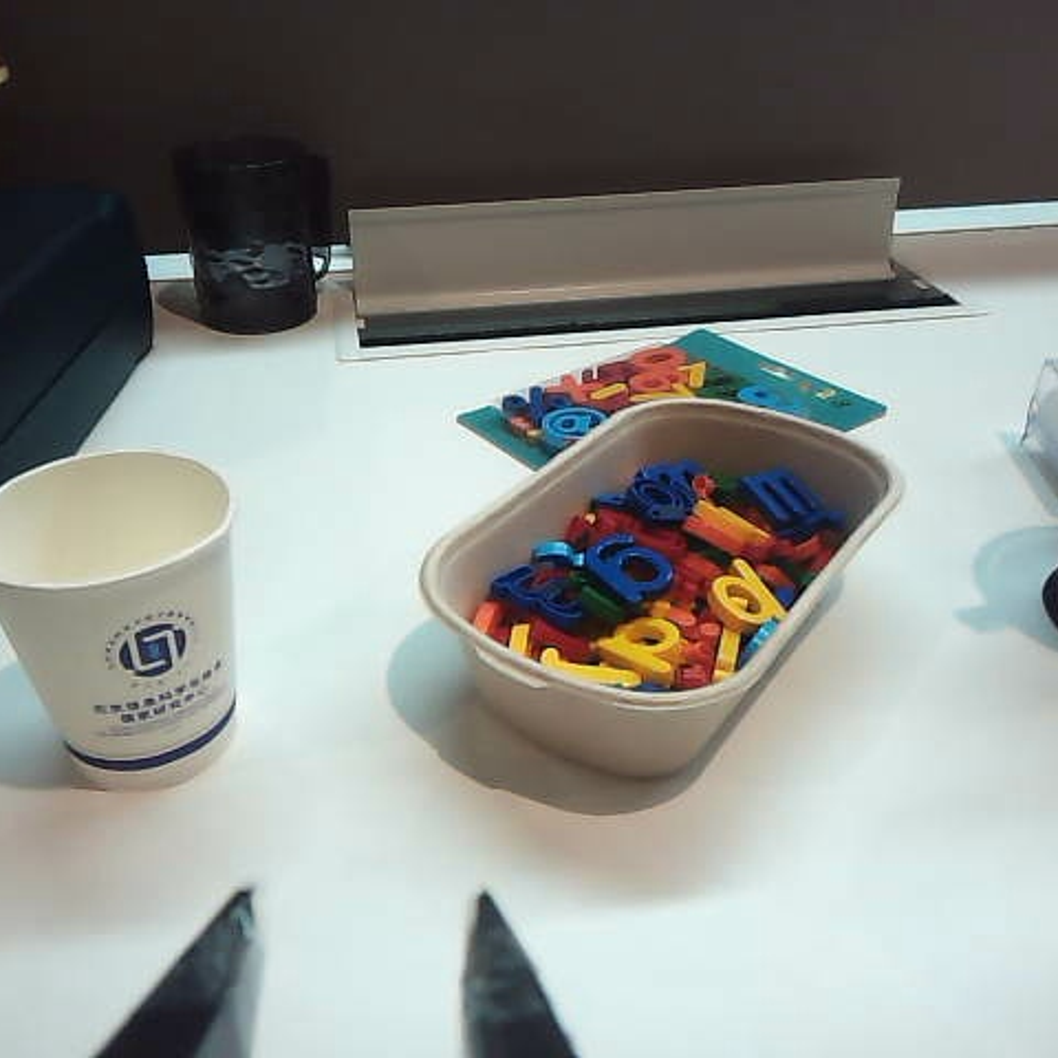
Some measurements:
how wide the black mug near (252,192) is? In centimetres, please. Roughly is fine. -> 9 centimetres
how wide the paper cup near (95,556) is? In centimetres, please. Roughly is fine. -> 6 centimetres
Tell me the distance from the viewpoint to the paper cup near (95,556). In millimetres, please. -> 318 millimetres
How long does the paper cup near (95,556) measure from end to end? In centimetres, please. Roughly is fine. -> 10 centimetres
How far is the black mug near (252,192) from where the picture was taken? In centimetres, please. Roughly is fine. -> 58 centimetres
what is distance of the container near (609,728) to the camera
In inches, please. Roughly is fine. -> 11 inches
